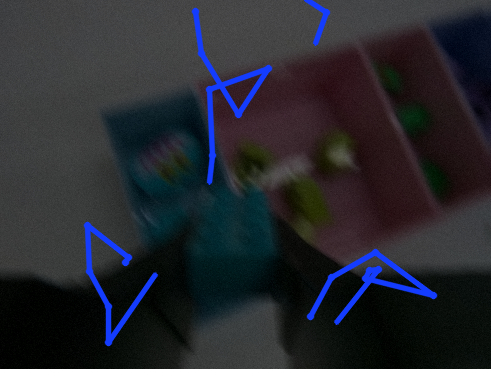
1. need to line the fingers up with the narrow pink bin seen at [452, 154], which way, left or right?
right
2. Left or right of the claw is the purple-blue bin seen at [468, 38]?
right
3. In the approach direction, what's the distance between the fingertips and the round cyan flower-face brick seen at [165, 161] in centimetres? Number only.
9.6
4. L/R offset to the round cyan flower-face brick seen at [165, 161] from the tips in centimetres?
6.3 left
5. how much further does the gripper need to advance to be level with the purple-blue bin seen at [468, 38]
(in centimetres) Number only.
23.5
